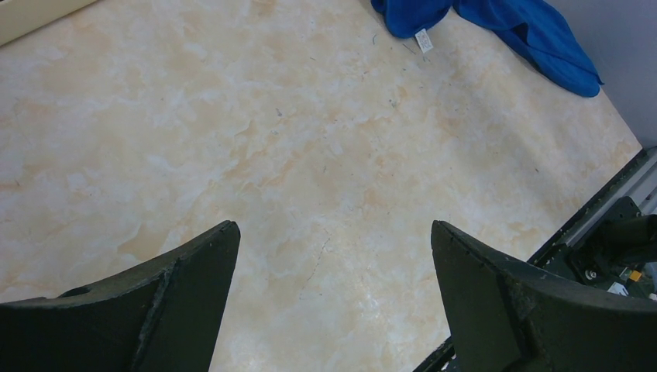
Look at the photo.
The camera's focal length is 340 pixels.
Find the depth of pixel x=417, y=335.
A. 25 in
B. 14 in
B
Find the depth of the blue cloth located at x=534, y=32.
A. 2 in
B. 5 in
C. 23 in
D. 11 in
C
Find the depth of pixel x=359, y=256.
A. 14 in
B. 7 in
A
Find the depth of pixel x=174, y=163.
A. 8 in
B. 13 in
B
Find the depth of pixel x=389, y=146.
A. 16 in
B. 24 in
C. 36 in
A
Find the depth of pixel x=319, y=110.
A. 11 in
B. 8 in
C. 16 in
C
